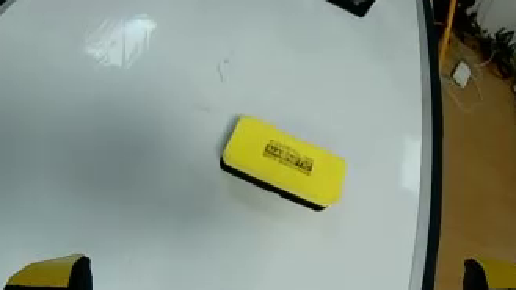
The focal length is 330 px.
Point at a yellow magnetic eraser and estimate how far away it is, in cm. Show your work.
Pixel: (264, 155)
Opposite edges: (229, 139), (341, 191)
Size in pixels = √((341 − 229)² + (191 − 139)²) = 123 px
True size ≈ 11.1 cm
Distance from the camera = focal length × true size / size in pixels = 330 × 11.1 / 123 = 29.8 cm
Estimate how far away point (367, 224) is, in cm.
30.9
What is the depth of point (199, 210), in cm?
26.9
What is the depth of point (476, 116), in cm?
174.7
